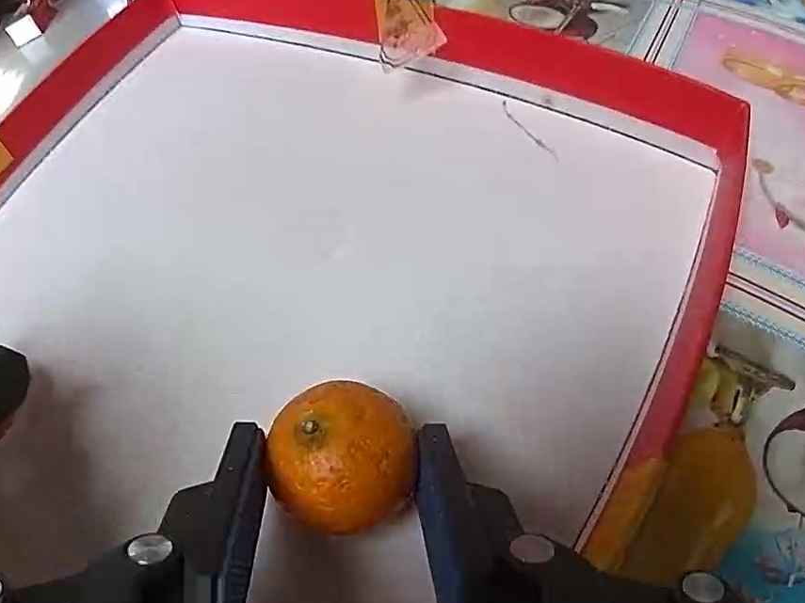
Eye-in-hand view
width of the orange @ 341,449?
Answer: 2.9 cm
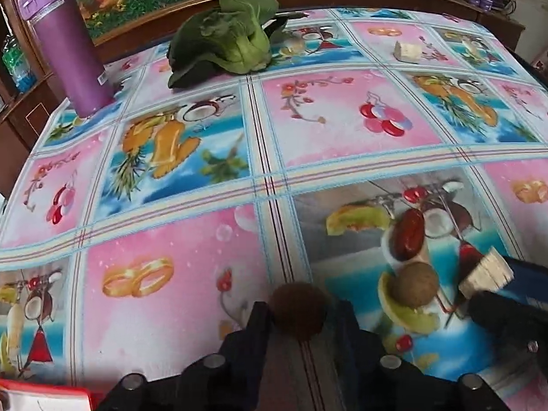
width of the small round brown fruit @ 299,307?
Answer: 2.5 cm
